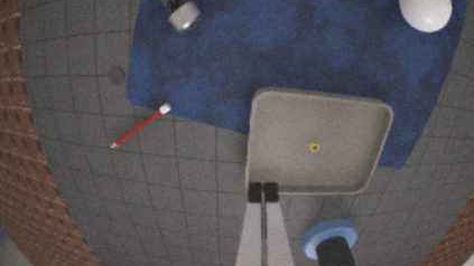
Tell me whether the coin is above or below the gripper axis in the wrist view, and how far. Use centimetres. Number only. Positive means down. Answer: -4.4
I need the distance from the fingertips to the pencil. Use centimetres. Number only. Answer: 17.2
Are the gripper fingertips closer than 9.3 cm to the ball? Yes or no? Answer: no
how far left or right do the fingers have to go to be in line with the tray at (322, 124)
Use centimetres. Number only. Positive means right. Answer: +6.6
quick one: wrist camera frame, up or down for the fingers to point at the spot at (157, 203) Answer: down
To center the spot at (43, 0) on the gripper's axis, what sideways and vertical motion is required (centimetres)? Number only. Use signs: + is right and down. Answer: [-27.6, -15.7]
